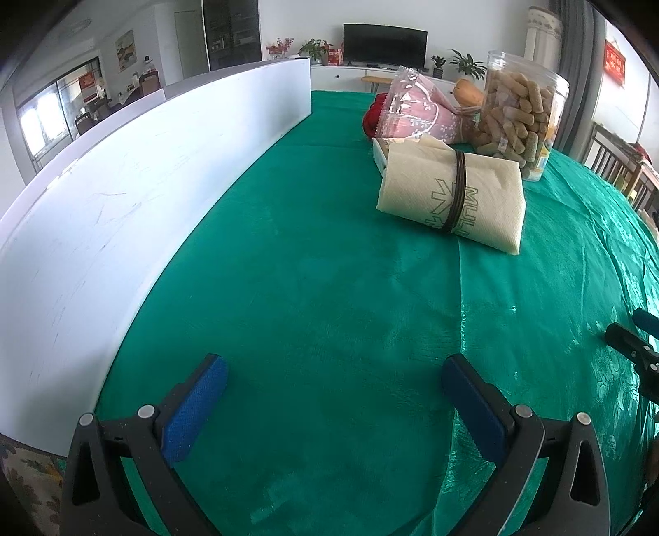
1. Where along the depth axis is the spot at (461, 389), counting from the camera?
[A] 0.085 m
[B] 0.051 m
A
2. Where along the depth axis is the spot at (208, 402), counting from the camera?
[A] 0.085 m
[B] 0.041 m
A
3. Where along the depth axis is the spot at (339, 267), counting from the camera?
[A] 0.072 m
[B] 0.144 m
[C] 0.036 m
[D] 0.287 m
B
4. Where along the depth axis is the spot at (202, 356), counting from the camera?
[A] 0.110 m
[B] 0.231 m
A
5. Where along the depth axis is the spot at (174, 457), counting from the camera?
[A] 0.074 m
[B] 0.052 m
B
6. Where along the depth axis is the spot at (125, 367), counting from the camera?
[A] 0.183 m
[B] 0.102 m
B
